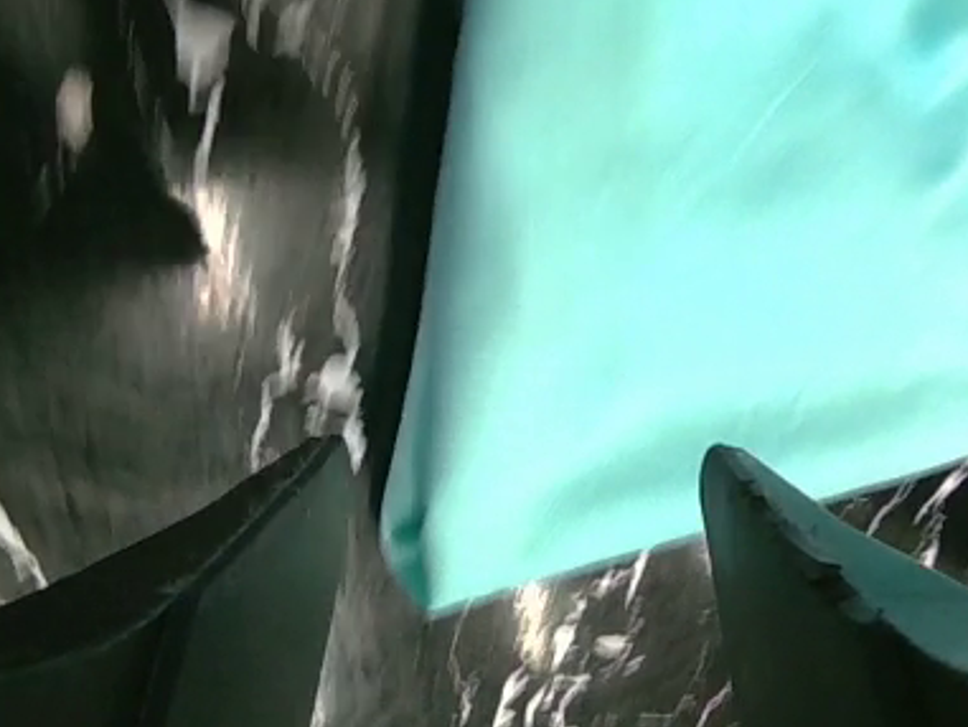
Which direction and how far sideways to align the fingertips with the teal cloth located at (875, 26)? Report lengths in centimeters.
right by 7.1
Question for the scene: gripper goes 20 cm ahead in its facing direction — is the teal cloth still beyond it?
no
